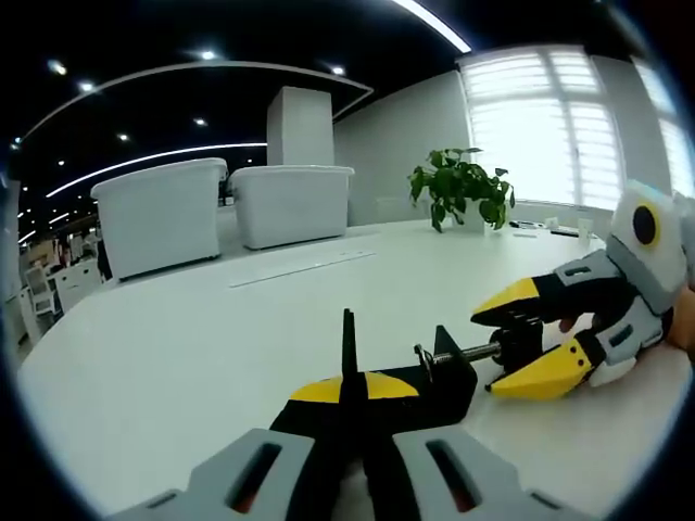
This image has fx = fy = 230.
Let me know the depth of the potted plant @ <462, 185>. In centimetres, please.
Roughly 71.8 cm.

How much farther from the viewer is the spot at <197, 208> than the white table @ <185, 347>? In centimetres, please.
Roughly 33.3 cm.

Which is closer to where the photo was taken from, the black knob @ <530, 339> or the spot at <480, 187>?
The black knob @ <530, 339>.

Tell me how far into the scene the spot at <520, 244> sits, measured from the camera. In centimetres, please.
Roughly 54.2 cm.

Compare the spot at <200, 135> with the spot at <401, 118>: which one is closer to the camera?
The spot at <401, 118>.

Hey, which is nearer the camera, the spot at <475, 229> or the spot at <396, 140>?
The spot at <475, 229>.

